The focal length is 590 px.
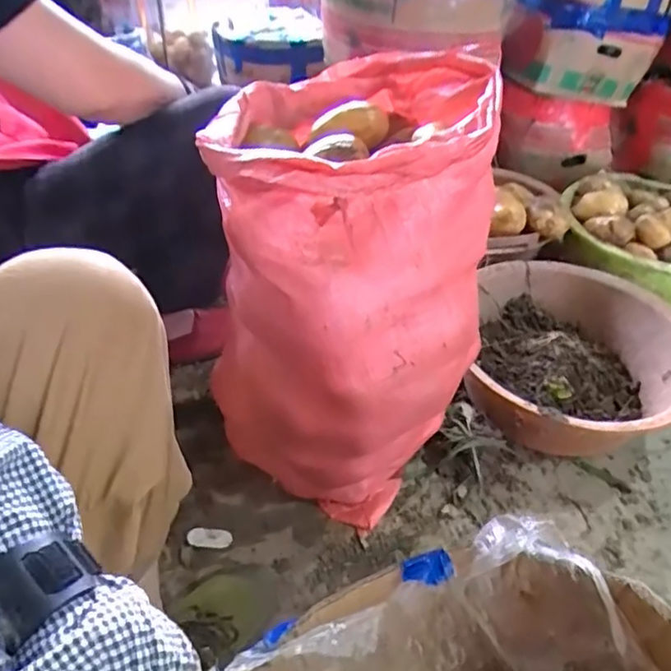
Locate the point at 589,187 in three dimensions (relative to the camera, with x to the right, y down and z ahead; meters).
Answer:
(0.504, -0.295, 1.180)

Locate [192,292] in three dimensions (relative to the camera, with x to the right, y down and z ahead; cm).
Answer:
(-20.5, -6.2, 85.2)

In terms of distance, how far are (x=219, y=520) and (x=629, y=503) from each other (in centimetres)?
55.7

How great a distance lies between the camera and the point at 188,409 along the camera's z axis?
904 millimetres

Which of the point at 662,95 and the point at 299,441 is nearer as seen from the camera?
the point at 299,441

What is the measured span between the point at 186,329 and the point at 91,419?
1.910 feet

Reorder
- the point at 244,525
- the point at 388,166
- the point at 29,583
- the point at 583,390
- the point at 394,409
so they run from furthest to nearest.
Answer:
1. the point at 583,390
2. the point at 244,525
3. the point at 394,409
4. the point at 388,166
5. the point at 29,583

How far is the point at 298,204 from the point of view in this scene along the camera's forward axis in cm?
53.2

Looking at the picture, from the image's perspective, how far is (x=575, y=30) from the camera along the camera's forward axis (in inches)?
50.50

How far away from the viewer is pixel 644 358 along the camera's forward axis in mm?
948

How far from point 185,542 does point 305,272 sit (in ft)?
1.354

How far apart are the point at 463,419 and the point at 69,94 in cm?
65.4

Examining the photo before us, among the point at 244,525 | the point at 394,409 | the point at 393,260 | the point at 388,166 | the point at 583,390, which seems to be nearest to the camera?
the point at 388,166

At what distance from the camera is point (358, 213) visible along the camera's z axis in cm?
55.8

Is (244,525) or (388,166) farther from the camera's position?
(244,525)

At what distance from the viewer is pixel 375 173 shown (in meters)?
0.508

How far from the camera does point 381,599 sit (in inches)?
17.74

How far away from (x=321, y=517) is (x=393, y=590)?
33.2 cm

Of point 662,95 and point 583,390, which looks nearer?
point 583,390

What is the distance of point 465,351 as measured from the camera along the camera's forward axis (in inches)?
25.18

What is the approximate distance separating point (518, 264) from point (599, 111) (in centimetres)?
65.0

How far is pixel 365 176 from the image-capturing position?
0.508m

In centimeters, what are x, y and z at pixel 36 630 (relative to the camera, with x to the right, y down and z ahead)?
(-12.6, 12.5, 25.1)
